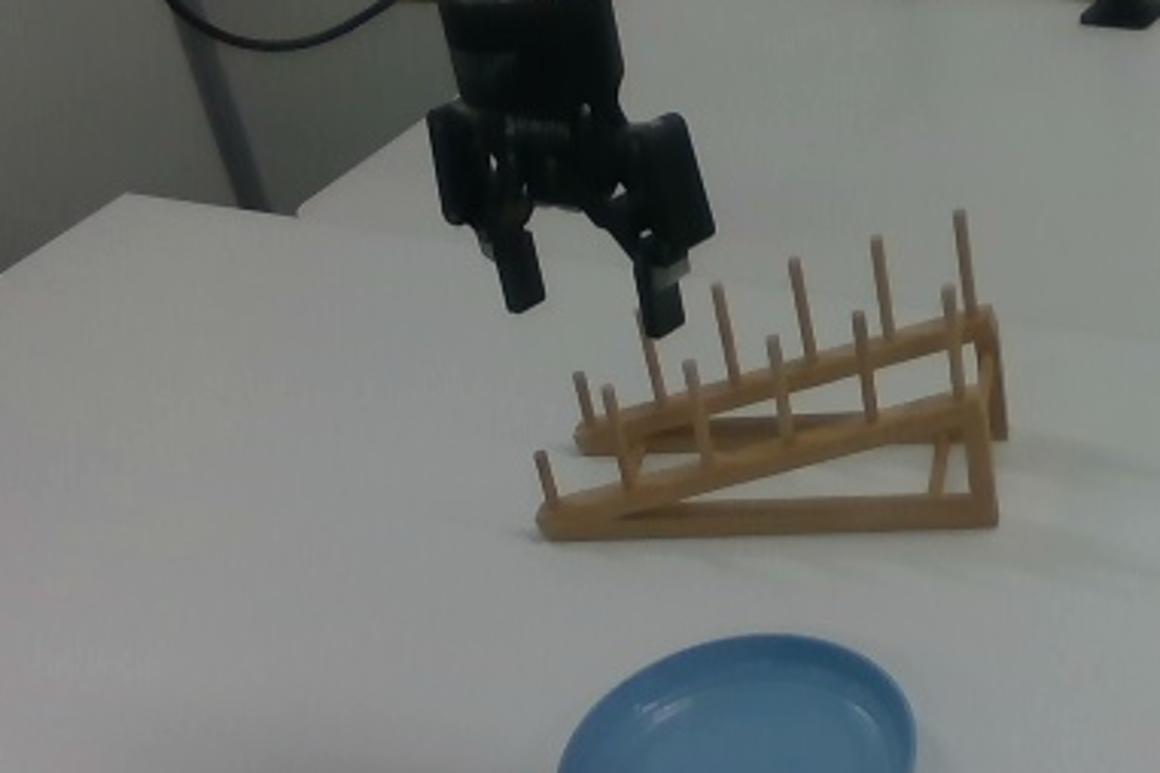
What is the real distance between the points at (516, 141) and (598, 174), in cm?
4.7
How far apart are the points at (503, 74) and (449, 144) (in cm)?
8.9
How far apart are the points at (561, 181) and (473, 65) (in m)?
0.064
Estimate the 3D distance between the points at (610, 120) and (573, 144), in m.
0.020
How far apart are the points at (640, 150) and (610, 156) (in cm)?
2.5
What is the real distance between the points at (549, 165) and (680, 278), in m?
0.078
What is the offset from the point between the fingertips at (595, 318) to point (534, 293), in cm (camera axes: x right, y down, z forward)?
-3.4, -1.3, 2.5
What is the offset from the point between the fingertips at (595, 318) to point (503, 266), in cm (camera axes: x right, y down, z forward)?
-4.5, -2.5, 0.6
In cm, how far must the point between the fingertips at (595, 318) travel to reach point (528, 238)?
5.5
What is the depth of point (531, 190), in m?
0.856
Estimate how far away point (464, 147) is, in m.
0.873
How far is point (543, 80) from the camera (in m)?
0.798
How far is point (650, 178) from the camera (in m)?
0.805
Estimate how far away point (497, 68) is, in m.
0.796
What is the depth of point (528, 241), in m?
0.903
